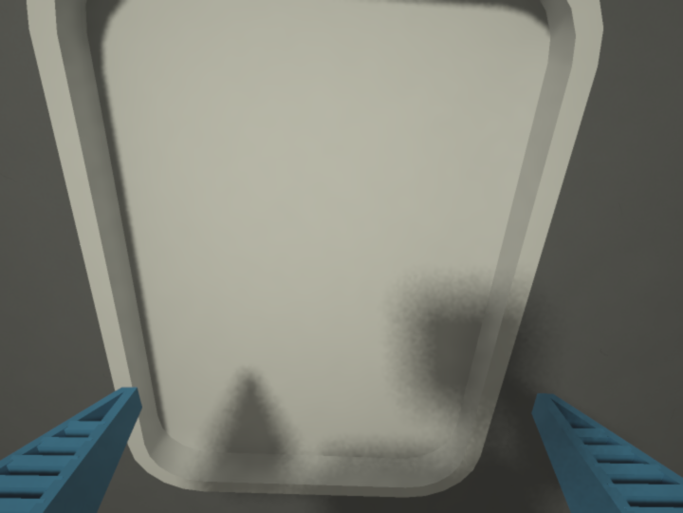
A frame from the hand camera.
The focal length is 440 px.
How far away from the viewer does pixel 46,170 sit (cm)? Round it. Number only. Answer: 15
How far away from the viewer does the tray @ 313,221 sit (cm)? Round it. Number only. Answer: 15
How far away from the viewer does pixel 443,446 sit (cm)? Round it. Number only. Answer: 21
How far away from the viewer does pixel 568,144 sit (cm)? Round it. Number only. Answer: 13
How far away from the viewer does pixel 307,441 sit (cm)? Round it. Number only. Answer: 20
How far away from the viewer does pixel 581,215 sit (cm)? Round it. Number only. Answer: 16
